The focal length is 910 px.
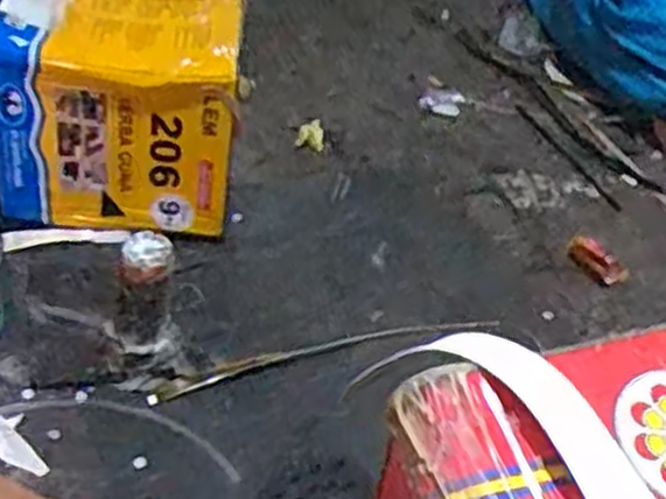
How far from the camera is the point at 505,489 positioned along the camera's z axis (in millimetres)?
385

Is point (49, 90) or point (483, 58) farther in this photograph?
point (483, 58)

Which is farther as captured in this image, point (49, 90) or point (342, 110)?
point (342, 110)

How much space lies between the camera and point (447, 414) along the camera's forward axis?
0.400 meters

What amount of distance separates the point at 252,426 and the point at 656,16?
2.809 ft

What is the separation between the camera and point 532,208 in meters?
1.257

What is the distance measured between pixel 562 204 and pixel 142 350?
0.635 metres

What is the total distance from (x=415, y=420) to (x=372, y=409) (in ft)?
1.702

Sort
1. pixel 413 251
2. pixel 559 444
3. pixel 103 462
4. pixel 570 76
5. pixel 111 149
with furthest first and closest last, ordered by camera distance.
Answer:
pixel 570 76 → pixel 413 251 → pixel 111 149 → pixel 103 462 → pixel 559 444

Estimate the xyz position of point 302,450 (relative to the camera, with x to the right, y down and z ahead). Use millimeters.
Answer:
(-30, 196, 881)

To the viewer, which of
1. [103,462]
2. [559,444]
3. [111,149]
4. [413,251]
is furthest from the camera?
[413,251]

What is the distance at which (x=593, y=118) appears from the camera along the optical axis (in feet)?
4.537

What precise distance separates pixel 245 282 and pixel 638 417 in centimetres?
63.0

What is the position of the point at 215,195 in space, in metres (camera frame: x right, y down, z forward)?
(-0.135, -0.062, 1.047)

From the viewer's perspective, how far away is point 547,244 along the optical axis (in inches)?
49.02

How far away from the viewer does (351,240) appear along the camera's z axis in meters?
1.110

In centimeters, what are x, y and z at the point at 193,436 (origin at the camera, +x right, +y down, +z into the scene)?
(-13.8, 18.4, 88.8)

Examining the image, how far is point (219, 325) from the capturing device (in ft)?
3.190

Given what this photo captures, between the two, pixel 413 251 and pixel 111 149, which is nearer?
pixel 111 149

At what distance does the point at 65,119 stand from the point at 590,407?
2.278 feet

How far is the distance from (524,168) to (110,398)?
66.3 centimetres

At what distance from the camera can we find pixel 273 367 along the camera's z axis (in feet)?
3.142

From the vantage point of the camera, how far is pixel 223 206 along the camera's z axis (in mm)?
1062
